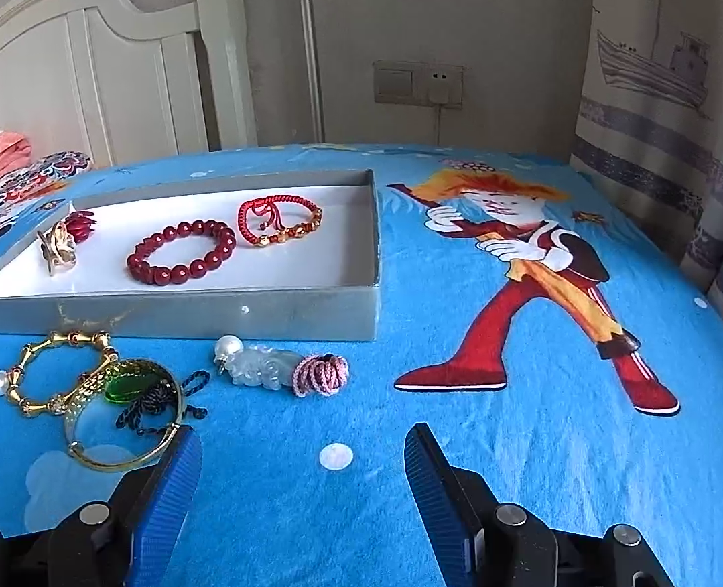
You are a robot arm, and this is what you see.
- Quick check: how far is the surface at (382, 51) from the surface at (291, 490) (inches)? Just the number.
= 31.5
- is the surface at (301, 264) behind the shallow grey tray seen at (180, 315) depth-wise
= yes
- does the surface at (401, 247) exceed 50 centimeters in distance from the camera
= no
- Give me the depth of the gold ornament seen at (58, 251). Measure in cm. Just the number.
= 26.2
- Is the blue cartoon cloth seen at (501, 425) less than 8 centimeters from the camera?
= no
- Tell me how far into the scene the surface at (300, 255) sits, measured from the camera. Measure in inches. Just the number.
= 10.5
